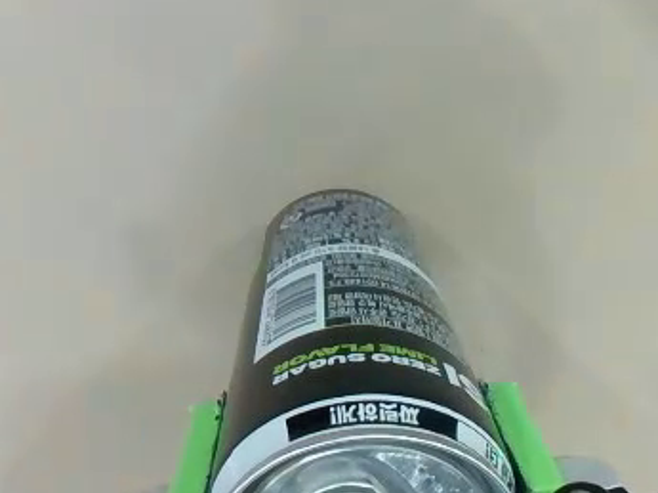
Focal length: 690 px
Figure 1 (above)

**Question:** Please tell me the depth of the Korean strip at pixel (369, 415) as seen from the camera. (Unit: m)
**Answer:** 0.106 metres.

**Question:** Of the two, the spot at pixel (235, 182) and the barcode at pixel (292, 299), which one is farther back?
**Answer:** The spot at pixel (235, 182).

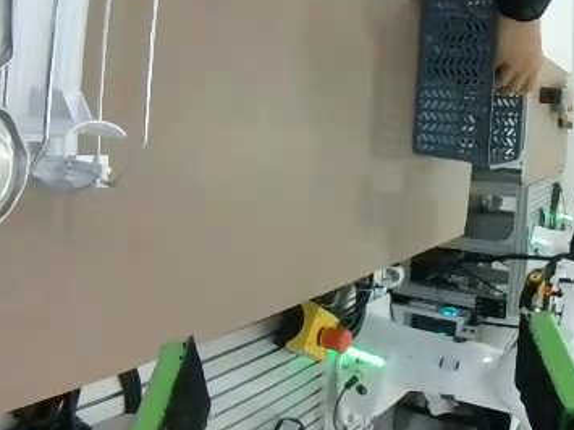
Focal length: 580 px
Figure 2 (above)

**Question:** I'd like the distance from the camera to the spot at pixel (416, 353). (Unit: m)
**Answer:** 0.995 metres.

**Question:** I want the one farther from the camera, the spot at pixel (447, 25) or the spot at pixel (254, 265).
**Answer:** The spot at pixel (447, 25).

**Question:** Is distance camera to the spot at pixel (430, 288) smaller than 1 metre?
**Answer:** No.

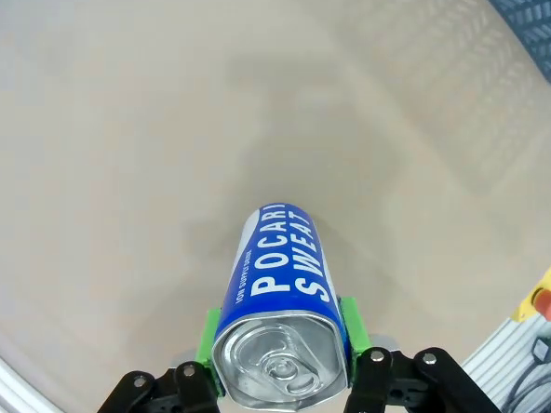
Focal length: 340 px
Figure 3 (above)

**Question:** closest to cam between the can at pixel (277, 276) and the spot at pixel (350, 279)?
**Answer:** The can at pixel (277, 276).

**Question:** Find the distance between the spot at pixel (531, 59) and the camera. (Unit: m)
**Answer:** 0.220 metres.

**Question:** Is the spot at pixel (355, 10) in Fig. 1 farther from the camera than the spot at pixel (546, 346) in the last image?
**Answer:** No.

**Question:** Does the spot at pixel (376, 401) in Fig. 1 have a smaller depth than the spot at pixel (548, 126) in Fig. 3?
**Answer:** Yes.

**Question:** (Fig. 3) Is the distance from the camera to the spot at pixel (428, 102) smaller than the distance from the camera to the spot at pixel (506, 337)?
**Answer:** Yes.

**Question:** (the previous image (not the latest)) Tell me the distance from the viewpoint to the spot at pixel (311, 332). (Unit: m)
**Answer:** 0.871 metres.

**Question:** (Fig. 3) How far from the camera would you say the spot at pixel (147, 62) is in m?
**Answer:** 0.220 metres.

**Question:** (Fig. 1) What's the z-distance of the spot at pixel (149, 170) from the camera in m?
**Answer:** 0.238 metres.

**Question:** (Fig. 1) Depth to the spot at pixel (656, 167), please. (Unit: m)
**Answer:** 0.246 metres.

